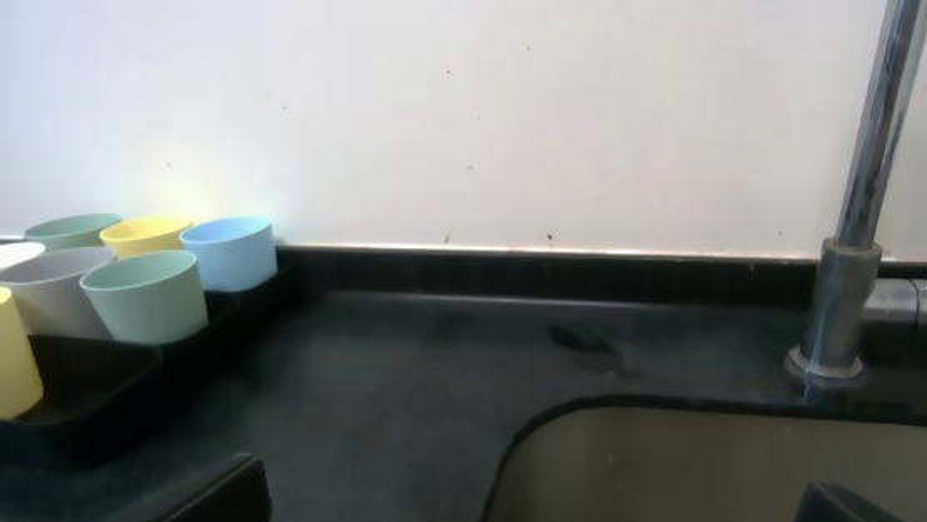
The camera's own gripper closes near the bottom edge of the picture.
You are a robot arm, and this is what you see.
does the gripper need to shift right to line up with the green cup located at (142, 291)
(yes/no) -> no
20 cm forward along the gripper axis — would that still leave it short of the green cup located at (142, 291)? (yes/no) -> yes
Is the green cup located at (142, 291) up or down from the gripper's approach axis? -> down
